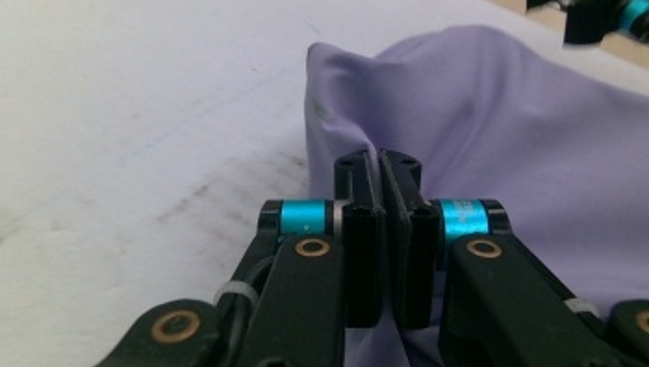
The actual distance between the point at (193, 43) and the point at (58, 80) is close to 80 millimeters.
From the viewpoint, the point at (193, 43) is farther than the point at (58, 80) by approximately 43 millimeters.
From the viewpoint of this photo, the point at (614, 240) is 169 millimeters away.
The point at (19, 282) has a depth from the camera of 142 millimeters.
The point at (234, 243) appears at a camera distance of 164 millimeters.
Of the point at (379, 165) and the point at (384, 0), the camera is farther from the point at (384, 0).
